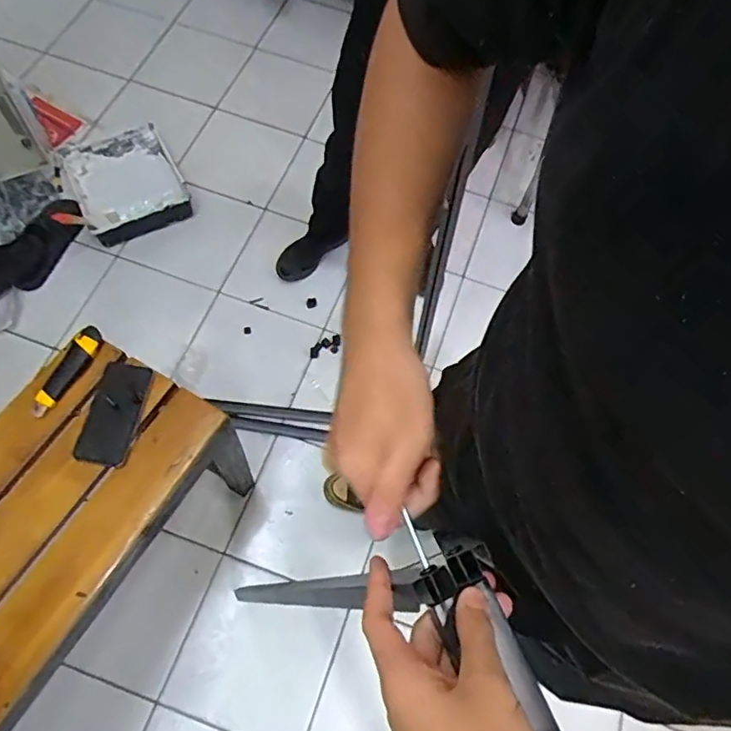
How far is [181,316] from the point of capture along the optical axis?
1.451 meters

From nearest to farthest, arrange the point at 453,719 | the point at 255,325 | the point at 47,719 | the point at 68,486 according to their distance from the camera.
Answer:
1. the point at 453,719
2. the point at 68,486
3. the point at 47,719
4. the point at 255,325

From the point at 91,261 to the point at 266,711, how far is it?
3.613ft

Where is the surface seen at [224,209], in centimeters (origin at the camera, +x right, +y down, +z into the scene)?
(-38.2, -42.2, 152.7)

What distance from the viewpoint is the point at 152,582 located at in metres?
1.111

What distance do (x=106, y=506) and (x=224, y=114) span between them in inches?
49.29

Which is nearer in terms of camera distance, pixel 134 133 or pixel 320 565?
pixel 320 565

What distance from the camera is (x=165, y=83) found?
62.88 inches

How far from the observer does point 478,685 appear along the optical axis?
0.281 metres

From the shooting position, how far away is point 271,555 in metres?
1.190

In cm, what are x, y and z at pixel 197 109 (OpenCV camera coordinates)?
(-46.5, -70.6, 156.6)

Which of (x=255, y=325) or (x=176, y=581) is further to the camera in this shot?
(x=255, y=325)

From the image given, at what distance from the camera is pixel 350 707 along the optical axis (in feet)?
3.574

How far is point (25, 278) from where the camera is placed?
1.359 m

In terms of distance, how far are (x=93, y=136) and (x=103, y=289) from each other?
1.461 feet

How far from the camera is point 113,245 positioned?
143.5 cm

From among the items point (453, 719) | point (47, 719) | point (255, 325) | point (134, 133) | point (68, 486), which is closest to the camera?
point (453, 719)

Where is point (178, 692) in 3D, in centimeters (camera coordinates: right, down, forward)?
(-35.3, 61.7, 105.8)

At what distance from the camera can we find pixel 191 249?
1462mm

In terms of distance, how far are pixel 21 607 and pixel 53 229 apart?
956 mm

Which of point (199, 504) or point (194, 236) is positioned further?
point (194, 236)

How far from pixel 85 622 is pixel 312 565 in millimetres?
493

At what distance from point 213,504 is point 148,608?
232 mm
